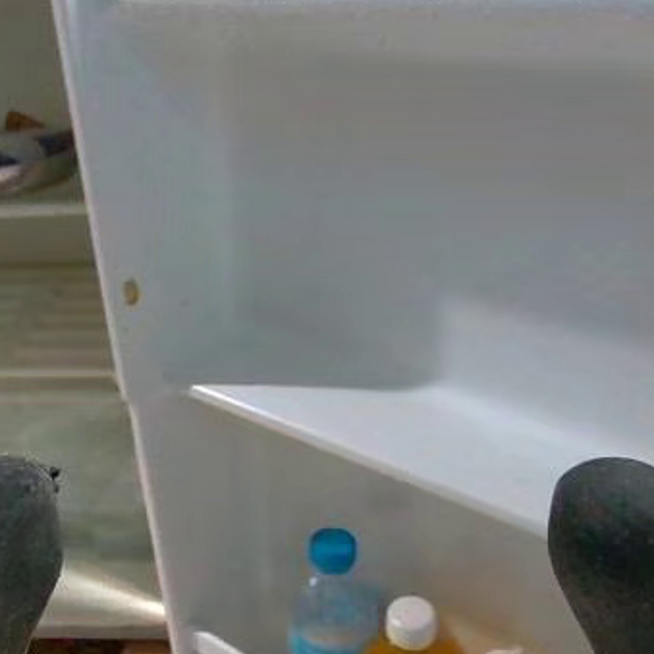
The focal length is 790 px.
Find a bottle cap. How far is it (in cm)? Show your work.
Pixel: (411, 624)
Endpoints: (411, 597), (411, 649)
Span in the image = 649 - 597 = 52 px
Actual span ≈ 3.2 cm
Distance = focal length * actual span / span in the image = 790 * 3.2 / 52 = 48.6 cm
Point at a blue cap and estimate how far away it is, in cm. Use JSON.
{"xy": [334, 546], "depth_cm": 51.3}
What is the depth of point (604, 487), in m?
0.091
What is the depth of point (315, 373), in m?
0.457
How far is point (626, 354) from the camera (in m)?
0.354
